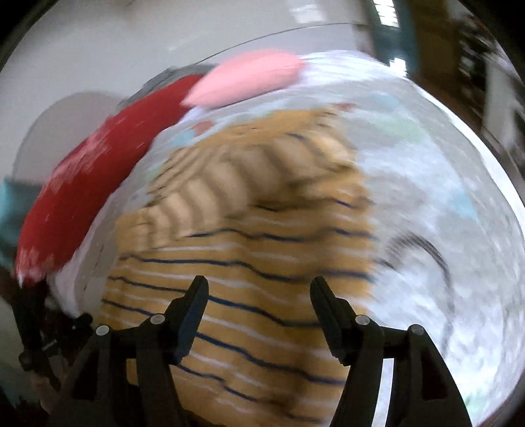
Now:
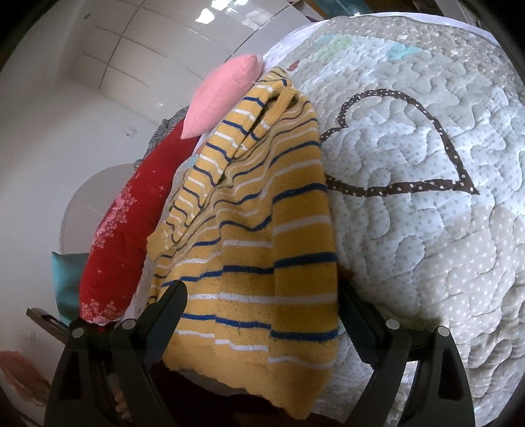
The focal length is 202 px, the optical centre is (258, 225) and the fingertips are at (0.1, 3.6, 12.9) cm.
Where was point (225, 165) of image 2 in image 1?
[248, 203]
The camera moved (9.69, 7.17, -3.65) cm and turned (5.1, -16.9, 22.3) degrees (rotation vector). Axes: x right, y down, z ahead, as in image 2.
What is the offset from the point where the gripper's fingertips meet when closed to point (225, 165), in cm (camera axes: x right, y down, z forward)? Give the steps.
Same point in image 1: (248, 203)
Lens distortion: small
With the camera's turn undone = (248, 203) rotated by (-5.1, 16.9, -22.3) degrees = (303, 214)
Shift in x = 303 − 225 = 78 px
Pixels from centre = 303 − 258 = 45 px
Depth = (focal length × move right − pixels from centre × move ahead) / shift = (202 × 9.69 − 45 × (-3.65)) / 78 = (1957.38 − (-164.25)) / 78 = 2121.63 / 78 = 27.2 cm
Right of the camera ≈ -4.6 cm
Down from the camera ≈ -8.4 cm
Offset = (right, down, depth) − fingertips = (-4.6, -8.4, 27.2) − (0.1, 3.6, 12.9) = (-4.7, -12.0, 14.3) cm
Is that point where the fingertips would close? no
